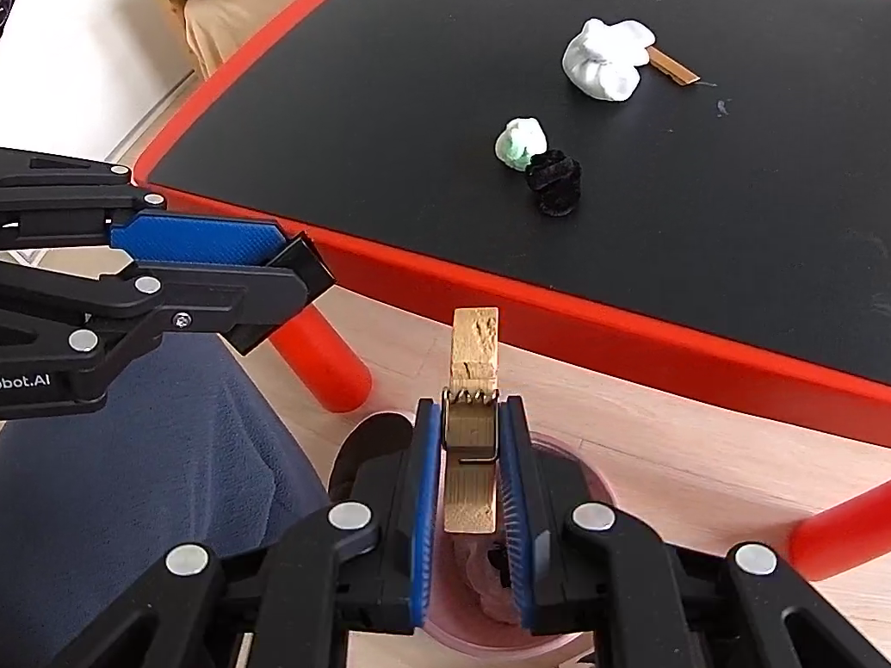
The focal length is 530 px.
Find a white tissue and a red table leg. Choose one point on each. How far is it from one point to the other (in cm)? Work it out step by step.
White tissue: at (601, 59), depth ≈ 28.3 cm
Red table leg: at (309, 343), depth ≈ 61.3 cm
Offset across the image ≈ 33.2 cm
Depth offset = 61.3 - 28.3 = 33.0 cm
Distance = √(offset across the image² + depth offset²) = √(33.2² + 33.0²) = 46.8 cm
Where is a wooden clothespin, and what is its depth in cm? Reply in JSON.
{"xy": [472, 394], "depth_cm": 12.6}
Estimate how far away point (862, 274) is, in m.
0.20
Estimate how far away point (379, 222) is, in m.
0.28
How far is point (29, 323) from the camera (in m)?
0.09
